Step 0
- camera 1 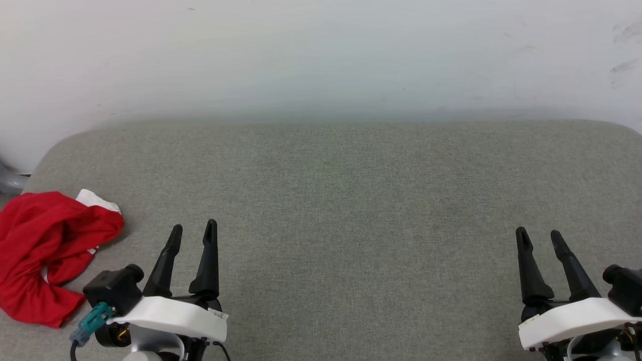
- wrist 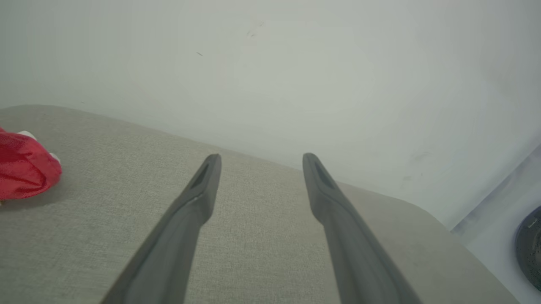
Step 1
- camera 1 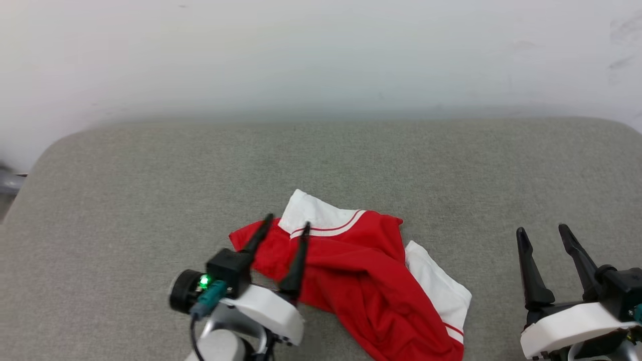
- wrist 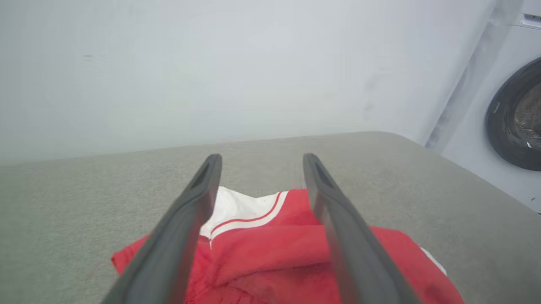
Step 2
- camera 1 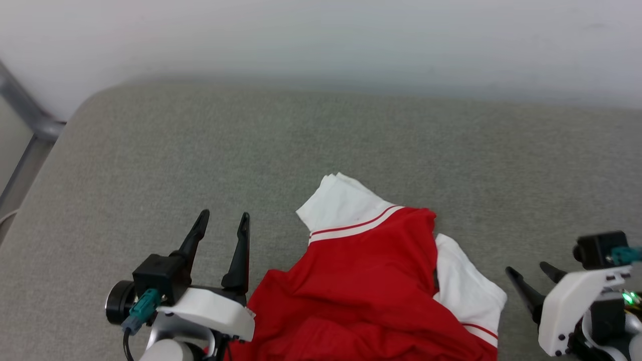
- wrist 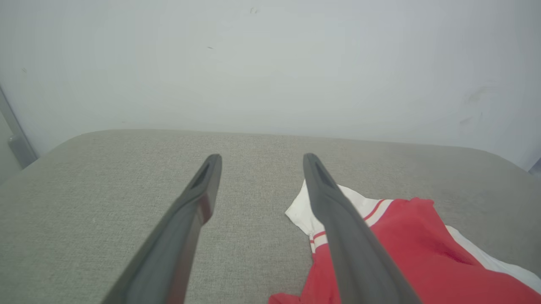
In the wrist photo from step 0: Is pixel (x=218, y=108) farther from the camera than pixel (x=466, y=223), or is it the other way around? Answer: pixel (x=466, y=223)
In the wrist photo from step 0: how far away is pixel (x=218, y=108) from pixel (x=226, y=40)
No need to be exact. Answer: roughly 18 cm
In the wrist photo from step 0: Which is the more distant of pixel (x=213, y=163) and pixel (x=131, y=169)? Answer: pixel (x=131, y=169)
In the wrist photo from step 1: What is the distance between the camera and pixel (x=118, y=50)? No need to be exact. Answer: roughly 45 cm
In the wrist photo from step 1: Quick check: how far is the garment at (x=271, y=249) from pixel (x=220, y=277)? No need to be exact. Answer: roughly 5 cm
